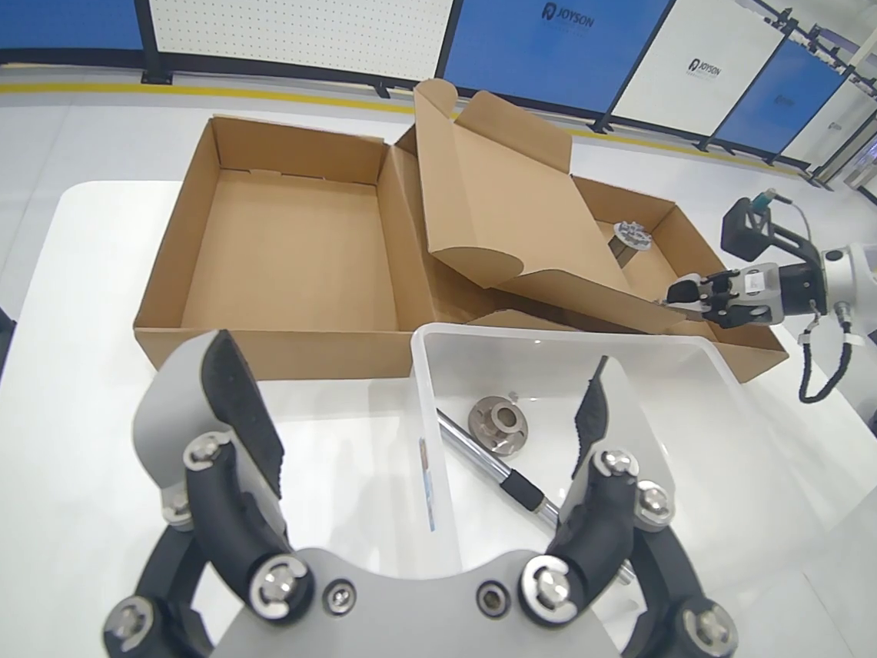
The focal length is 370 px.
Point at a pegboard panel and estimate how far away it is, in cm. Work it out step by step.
Location: (297, 4)
Edge pixels: (151, 16), (449, 16)
Apparent span = 449 - 151 = 298 px
Actual span ~ 135.9 cm
Distance = focal length * actual span / apparent span = 370 * 135.9 / 298 = 168.7 cm
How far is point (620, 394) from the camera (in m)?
0.10
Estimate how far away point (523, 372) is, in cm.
34.6
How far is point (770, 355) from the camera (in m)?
0.40
